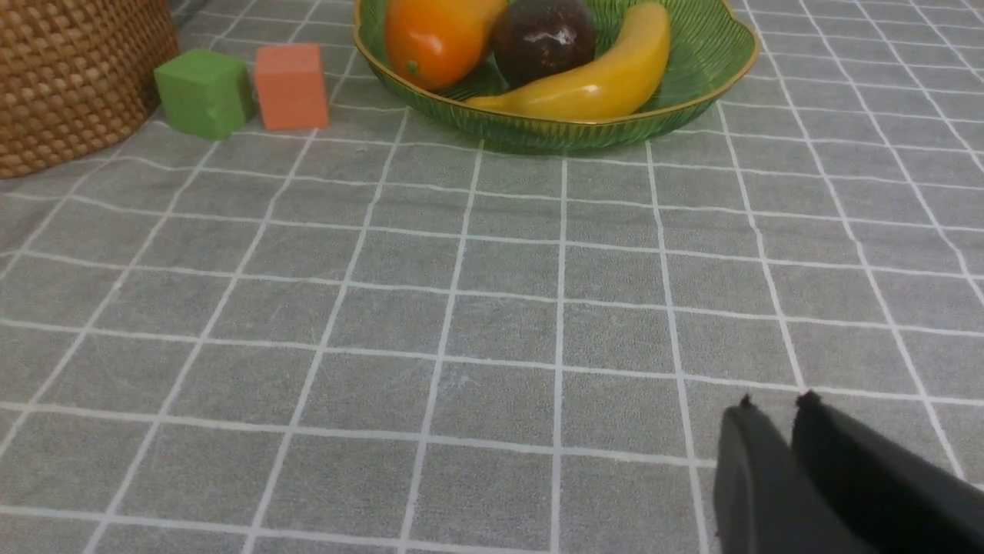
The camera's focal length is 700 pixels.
From this photo, how wide is the orange cube located at (x=288, y=74) (millimetres)? Just the number.
36

92 mm wide hole, the green cube located at (x=203, y=79) pass or not
Yes

